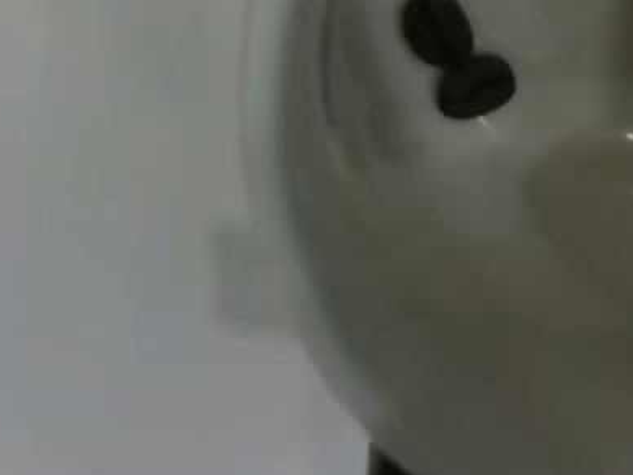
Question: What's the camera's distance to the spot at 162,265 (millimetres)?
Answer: 198mm

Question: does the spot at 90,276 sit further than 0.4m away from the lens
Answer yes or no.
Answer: no

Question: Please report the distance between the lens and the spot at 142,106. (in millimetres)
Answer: 185mm

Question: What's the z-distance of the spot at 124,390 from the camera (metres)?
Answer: 0.212m

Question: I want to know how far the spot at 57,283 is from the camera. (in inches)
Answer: 8.1in

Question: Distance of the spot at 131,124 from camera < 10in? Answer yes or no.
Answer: yes

